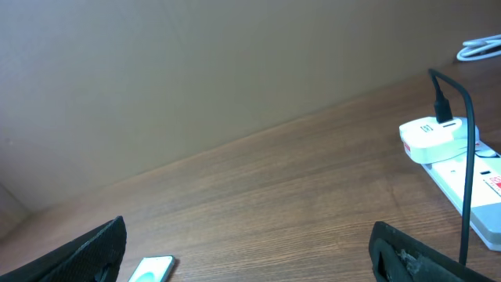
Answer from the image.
What is the distance between the camera and the white adapter at pixel <432, 133>?
(A) 285 mm
(B) 796 mm
(C) 476 mm
(A)
Should the hand be moved left or right to match up with the white adapter at pixel <432, 133>?
(A) right
(B) left
(A)
